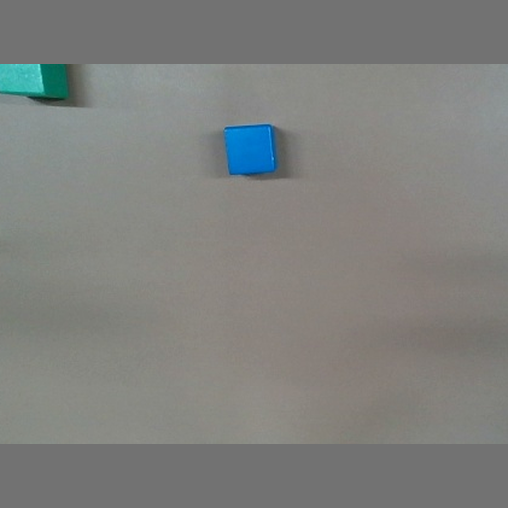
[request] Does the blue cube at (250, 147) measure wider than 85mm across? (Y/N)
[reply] N
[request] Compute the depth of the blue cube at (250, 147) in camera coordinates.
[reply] 500mm
